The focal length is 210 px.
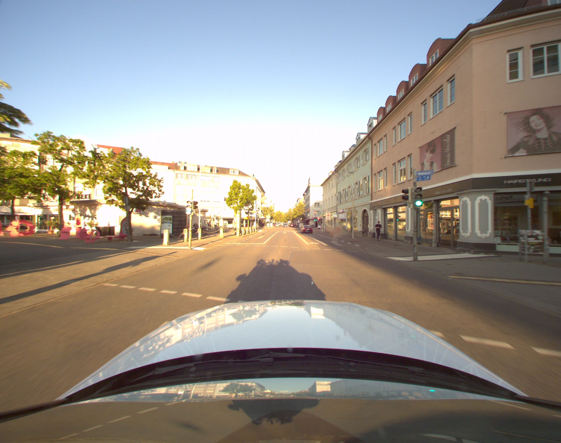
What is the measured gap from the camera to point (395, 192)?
17905mm

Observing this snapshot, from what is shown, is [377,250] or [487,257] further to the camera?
[377,250]

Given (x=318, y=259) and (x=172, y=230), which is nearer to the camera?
(x=318, y=259)

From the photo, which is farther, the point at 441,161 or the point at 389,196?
the point at 389,196

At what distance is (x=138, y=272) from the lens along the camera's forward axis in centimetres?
711

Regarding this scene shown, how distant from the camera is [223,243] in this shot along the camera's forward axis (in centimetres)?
1721

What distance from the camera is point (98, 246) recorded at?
44.3 ft

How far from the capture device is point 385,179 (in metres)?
20.0

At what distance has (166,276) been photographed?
6.19 metres

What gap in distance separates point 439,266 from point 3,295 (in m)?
12.0

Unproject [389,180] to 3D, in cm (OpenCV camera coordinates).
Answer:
(949, -358, 1897)

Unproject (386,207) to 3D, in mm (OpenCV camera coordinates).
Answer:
(9510, -1212, 19607)

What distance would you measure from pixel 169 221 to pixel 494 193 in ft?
77.2

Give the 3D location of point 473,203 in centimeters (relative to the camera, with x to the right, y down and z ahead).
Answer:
(939, -85, 1045)

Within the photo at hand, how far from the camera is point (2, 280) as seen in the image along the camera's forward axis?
549 centimetres

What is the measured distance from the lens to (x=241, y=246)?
48.4 feet

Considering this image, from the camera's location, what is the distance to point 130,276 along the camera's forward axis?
6.44 metres

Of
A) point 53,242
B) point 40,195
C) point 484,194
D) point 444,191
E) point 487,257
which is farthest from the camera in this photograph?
point 40,195

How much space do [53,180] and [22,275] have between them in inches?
844

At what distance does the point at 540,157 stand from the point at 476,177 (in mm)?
2469

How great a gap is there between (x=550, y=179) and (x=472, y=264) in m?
6.19

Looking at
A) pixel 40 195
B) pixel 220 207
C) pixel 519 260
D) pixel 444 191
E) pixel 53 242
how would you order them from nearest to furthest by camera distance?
pixel 519 260, pixel 444 191, pixel 53 242, pixel 40 195, pixel 220 207

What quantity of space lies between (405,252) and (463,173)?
16.5 ft
